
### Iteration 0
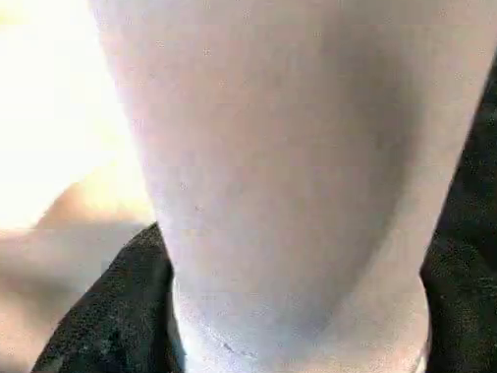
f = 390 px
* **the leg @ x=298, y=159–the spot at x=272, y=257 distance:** 15 millimeters.
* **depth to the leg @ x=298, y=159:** 44 millimeters.

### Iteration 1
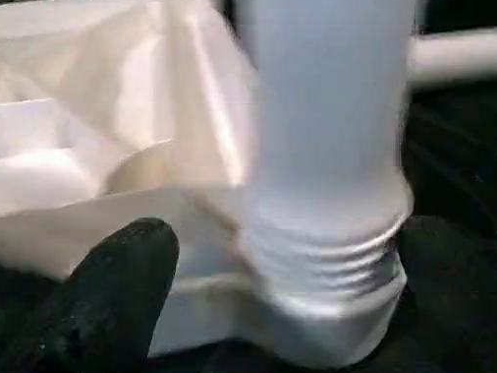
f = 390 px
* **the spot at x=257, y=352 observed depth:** 139 millimeters.
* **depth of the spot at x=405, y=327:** 140 millimeters.

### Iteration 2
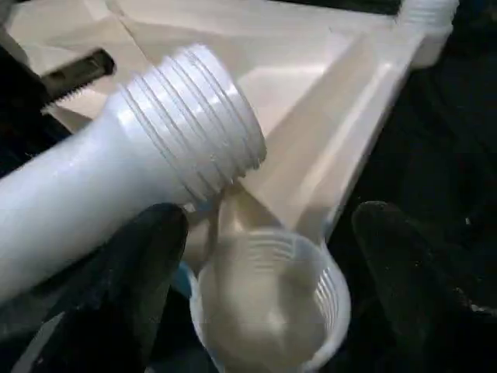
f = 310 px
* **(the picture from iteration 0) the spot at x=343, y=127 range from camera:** 42 millimeters.
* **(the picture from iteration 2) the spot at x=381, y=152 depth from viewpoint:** 226 millimeters.
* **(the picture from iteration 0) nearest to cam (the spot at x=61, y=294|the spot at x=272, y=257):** The spot at x=272, y=257.
